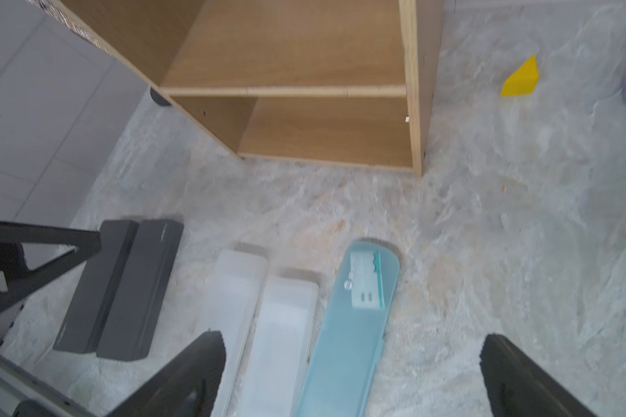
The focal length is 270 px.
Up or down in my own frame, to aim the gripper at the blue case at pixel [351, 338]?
In the tool frame, pointing straight at the blue case at pixel [351, 338] requires the gripper to move down.
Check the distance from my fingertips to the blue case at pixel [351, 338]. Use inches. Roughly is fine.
About 11 in from the blue case at pixel [351, 338].
